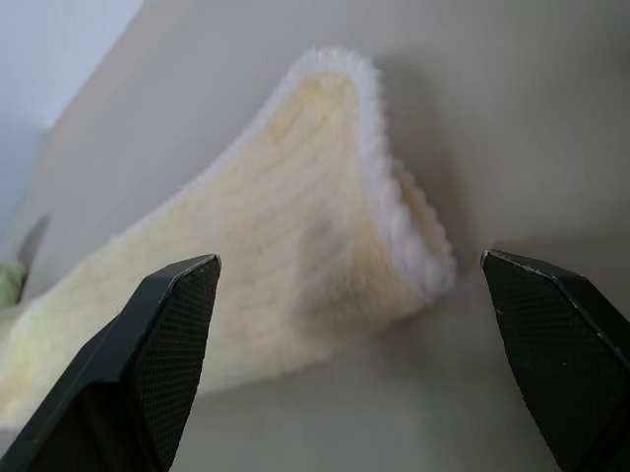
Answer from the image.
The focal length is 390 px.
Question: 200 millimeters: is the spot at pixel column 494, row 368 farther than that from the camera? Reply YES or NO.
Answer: NO

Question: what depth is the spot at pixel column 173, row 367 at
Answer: Maybe 72 millimeters.

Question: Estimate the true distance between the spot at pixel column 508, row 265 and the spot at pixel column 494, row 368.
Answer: It's about 26 millimeters.

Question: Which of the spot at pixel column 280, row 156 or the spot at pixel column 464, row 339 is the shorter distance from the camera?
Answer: I'd say the spot at pixel column 464, row 339.

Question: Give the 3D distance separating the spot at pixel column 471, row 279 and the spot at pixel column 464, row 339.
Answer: 15 millimeters or so.

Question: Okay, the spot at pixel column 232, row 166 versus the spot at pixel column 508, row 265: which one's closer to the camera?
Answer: The spot at pixel column 508, row 265, I think.

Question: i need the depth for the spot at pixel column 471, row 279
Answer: I'd say 100 millimeters.

